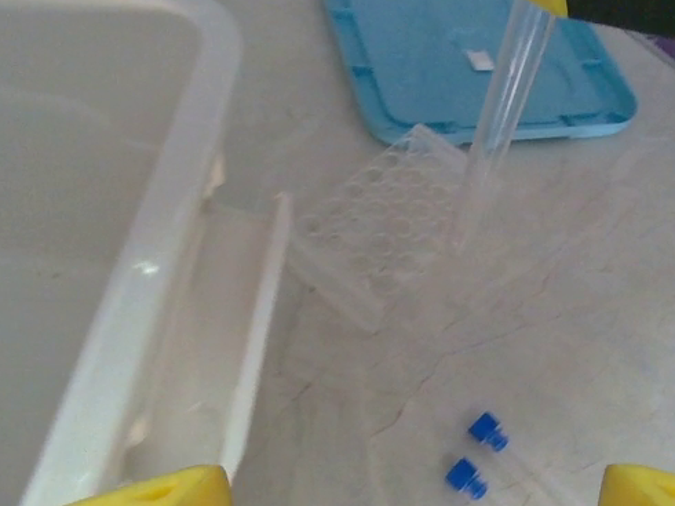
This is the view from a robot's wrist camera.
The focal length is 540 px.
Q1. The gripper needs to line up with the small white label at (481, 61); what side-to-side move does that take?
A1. 62 mm to the right

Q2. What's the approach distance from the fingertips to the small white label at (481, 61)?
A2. 442 mm

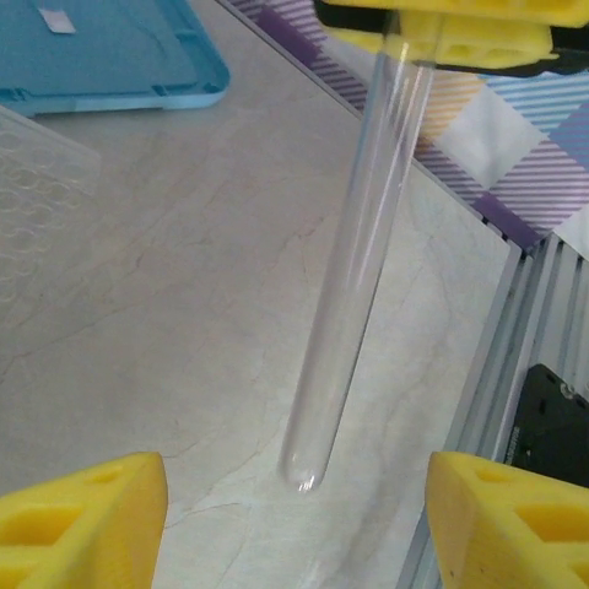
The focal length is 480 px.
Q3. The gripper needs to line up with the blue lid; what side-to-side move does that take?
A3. 189 mm to the left

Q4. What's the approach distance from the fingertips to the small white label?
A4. 365 mm

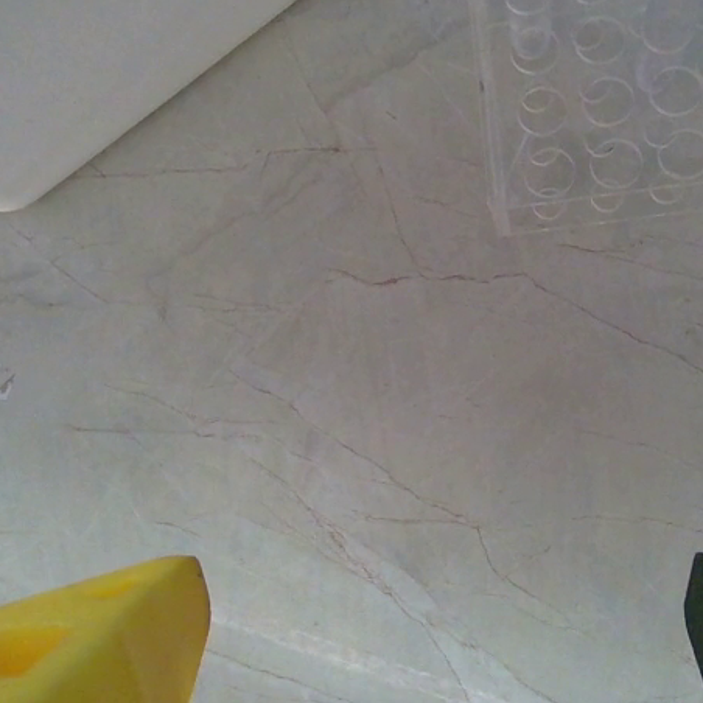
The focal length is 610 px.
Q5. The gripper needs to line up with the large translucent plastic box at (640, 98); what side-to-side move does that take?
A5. 66 mm to the right

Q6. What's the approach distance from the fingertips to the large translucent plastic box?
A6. 155 mm

